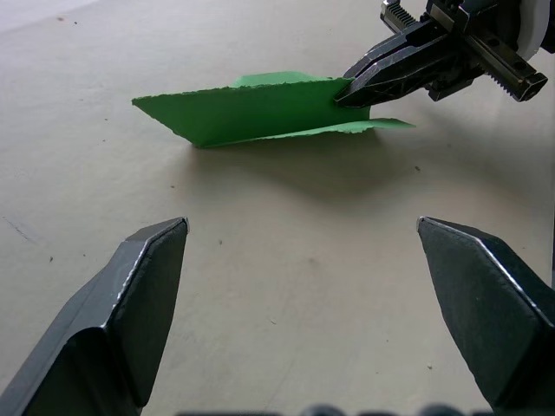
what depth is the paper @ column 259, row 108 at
18.6 centimetres
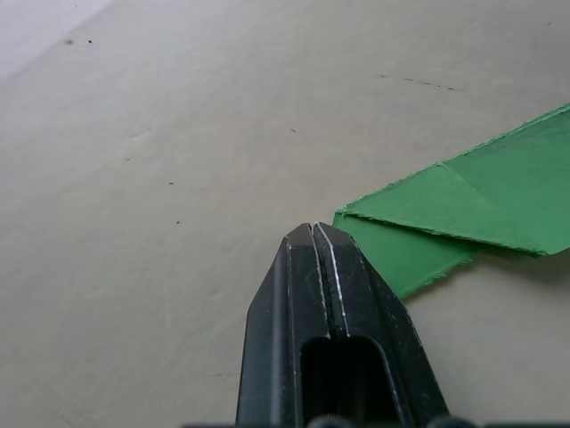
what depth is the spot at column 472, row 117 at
13.4 centimetres
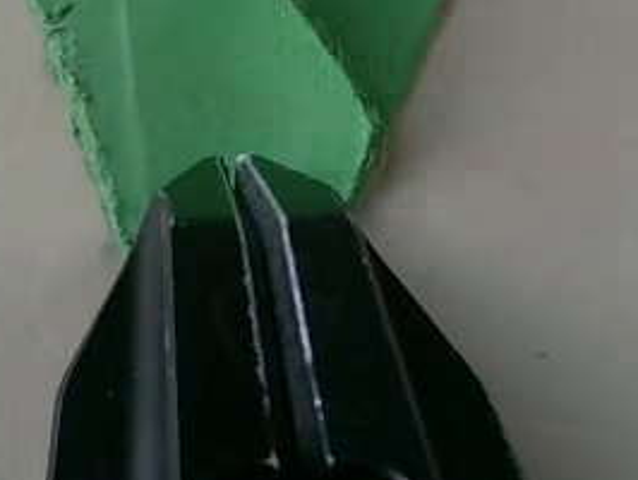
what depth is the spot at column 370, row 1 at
11.2 centimetres
